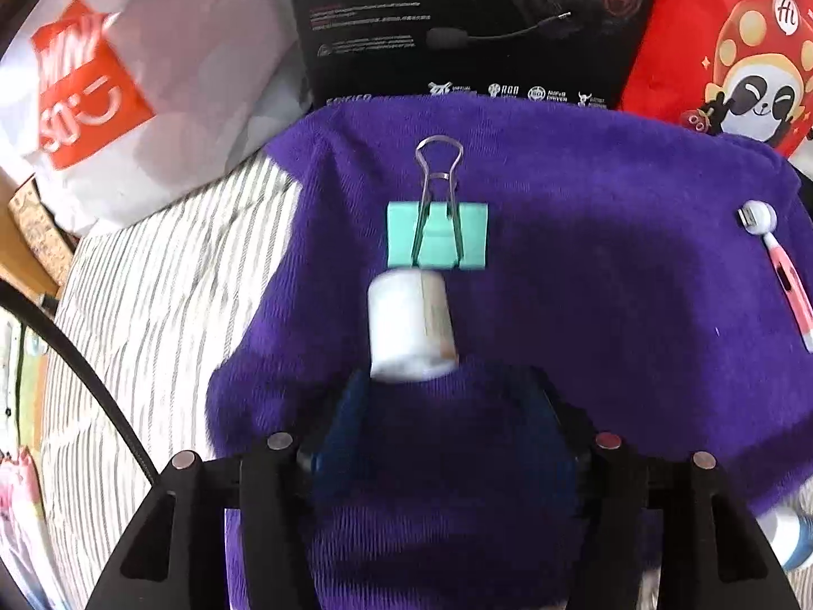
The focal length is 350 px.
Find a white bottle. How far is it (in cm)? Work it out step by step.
Pixel: (407, 328)
Edges: (368, 327), (451, 323)
Size in pixels = √((451 − 368)² + (327 − 323)²) = 83 px
Actual size ≈ 2.7 cm
Distance from the camera = focal length × actual size ÷ size in pixels = 350 × 2.7 ÷ 83 = 11.4 cm
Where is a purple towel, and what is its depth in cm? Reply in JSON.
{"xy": [618, 289], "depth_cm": 14.4}
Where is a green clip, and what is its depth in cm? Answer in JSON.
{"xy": [438, 236], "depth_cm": 13.9}
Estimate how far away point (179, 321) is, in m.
0.14
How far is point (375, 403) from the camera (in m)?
0.12
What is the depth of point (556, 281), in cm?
14.5
